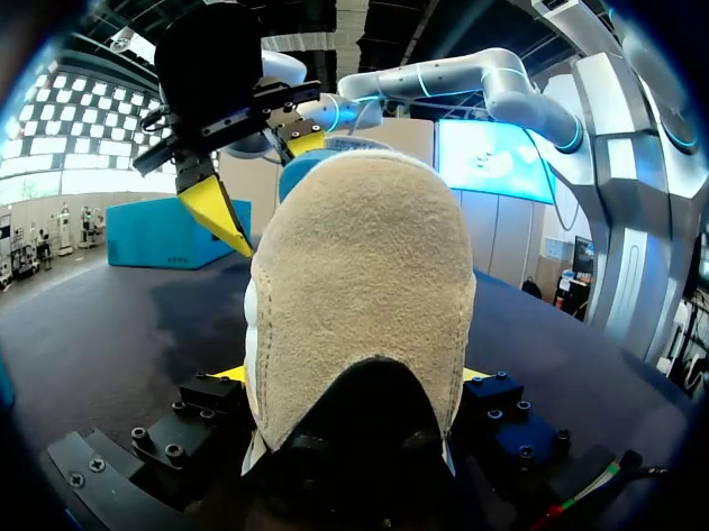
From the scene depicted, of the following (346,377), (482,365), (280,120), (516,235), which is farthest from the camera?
(516,235)

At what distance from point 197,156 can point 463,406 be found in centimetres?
17.5

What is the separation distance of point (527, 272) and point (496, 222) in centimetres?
79.4

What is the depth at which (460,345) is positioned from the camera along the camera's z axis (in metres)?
0.06

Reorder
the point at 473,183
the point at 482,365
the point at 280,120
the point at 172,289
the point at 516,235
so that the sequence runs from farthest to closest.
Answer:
the point at 516,235, the point at 473,183, the point at 172,289, the point at 482,365, the point at 280,120

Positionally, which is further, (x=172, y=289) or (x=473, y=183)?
(x=473, y=183)

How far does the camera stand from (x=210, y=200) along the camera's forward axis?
91 mm

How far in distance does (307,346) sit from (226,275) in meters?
0.37

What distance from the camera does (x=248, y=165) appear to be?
2.29 meters

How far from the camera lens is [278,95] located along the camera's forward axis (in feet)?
0.40

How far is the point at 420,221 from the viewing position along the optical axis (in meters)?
0.06

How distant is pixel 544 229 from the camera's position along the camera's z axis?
2.27 metres

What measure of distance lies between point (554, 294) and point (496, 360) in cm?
281.7

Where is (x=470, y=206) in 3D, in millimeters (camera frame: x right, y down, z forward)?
(1197, -624, 2206)

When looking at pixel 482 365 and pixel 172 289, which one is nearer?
pixel 482 365

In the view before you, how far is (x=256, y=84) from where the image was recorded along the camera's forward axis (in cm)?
11.8

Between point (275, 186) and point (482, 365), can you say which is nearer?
point (482, 365)

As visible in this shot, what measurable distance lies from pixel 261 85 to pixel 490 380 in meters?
0.21

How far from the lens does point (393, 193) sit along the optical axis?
0.06m

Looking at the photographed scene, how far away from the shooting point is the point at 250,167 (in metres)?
2.30

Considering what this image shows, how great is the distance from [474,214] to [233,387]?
2.58 metres

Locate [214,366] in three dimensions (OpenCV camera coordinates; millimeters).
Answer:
(-102, 73, 140)

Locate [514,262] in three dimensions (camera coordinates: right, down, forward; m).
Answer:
(1.816, -0.052, 2.270)
